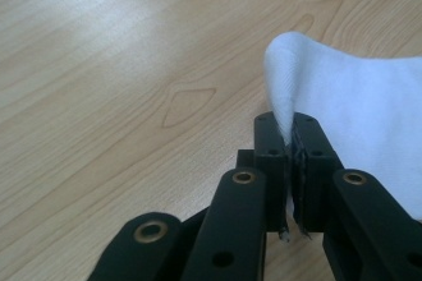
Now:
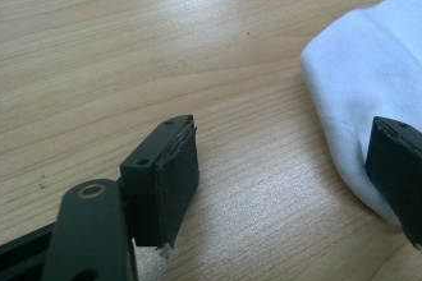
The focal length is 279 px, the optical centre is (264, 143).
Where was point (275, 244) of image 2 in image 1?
out of view
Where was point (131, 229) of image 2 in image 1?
on the gripper
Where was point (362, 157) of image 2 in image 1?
moved
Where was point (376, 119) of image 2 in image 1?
on the gripper
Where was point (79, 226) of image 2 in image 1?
on the gripper
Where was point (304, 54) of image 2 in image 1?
moved
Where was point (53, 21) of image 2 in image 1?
out of view
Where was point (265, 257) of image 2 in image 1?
out of view
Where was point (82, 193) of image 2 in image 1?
on the gripper
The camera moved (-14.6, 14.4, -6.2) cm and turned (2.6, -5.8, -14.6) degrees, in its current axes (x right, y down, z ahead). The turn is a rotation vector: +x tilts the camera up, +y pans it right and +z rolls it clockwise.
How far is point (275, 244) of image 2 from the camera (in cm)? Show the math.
Same point in image 1: out of view, so can't triangulate
Estimated depth: about 9.5 cm
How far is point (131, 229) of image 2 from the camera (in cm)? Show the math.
Same point in image 1: it moves with the camera, so can't triangulate
Estimated depth: about 6.6 cm
